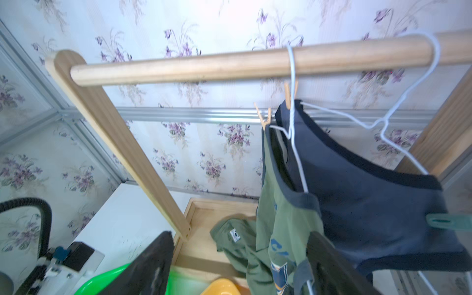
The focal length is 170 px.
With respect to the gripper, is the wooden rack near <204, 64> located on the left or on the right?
left
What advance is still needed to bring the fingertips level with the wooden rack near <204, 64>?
approximately 0.152m
